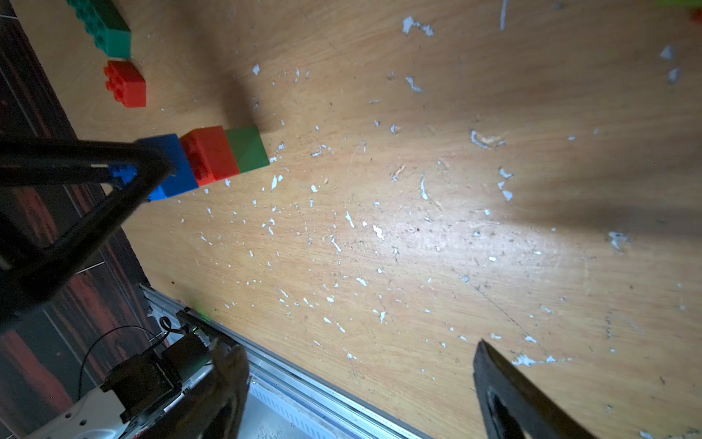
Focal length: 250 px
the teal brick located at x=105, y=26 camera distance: 24.0 cm
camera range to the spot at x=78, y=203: 54.8 cm
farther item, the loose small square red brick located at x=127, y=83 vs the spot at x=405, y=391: The loose small square red brick located at x=127, y=83
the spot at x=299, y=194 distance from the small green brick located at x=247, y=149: 5.2 cm
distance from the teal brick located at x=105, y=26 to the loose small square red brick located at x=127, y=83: 4.6 cm
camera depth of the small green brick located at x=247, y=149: 19.4 cm
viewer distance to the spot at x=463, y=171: 13.2 cm
